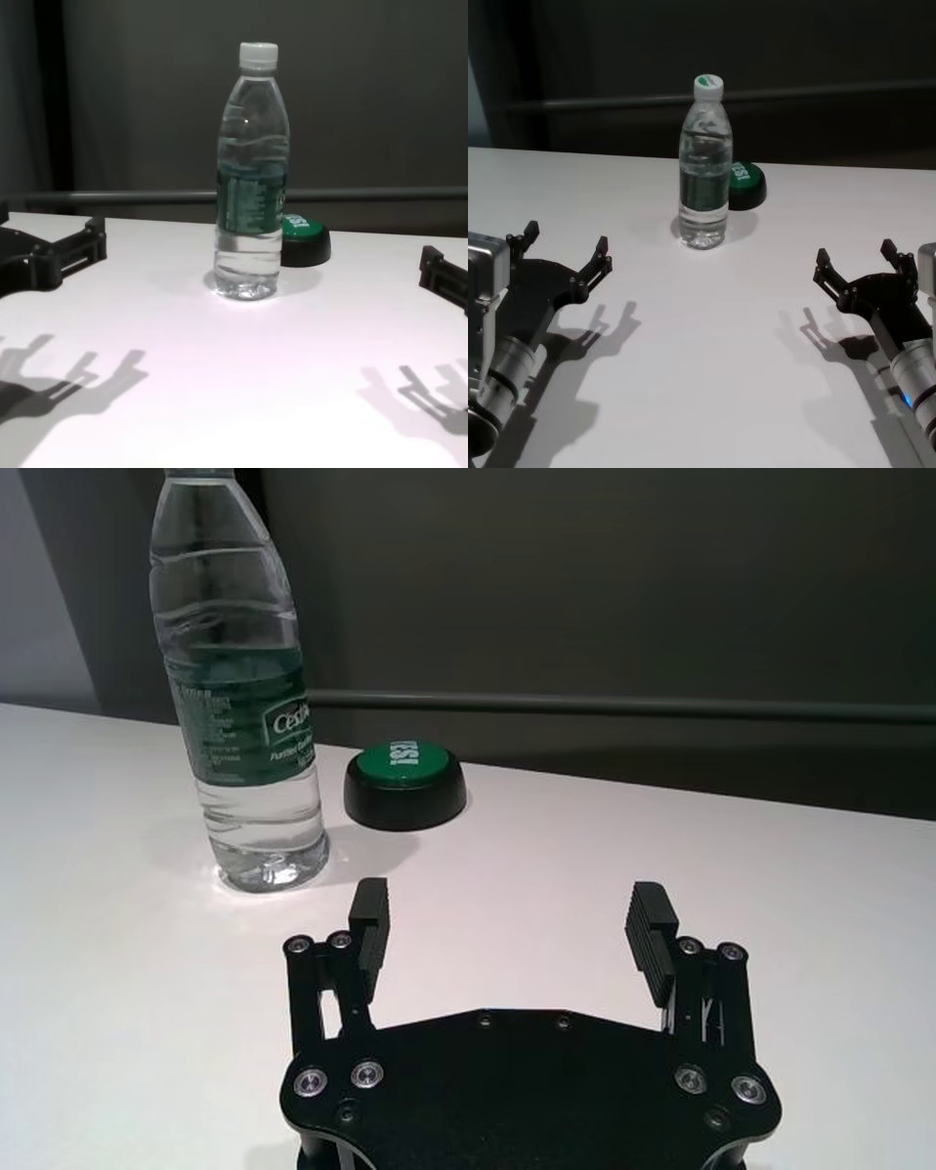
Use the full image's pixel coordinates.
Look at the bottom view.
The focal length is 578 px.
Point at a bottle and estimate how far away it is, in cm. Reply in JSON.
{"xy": [243, 715], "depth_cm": 26.1}
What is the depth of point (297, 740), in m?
0.284
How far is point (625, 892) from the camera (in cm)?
31.4
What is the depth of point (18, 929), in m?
0.286
